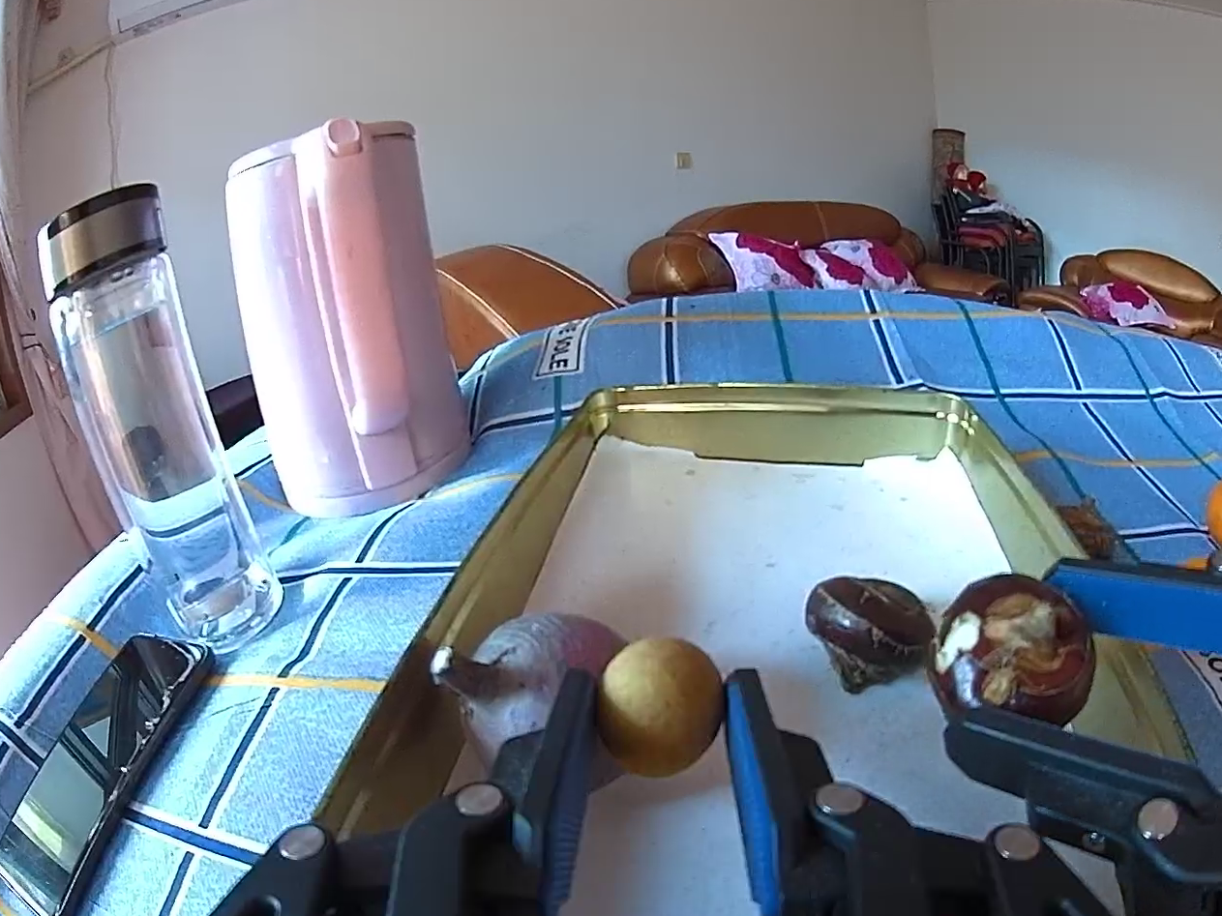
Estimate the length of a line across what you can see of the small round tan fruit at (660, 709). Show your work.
Actual size ≈ 2.8 cm
Edge pixels: (660, 637), (660, 777)
Size in pixels = 777 − 637 = 140 px
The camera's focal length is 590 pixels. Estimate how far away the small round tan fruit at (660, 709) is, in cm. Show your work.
Depth = focal length × actual size ÷ size in pixels = 590 × 2.8 ÷ 140 = 11.8 cm
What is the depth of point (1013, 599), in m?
0.107
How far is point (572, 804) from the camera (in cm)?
8.6
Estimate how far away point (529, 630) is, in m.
0.145
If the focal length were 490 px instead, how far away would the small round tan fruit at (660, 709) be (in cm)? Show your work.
Depth = focal length × actual size ÷ size in pixels = 490 × 2.8 ÷ 140 = 9.8 cm
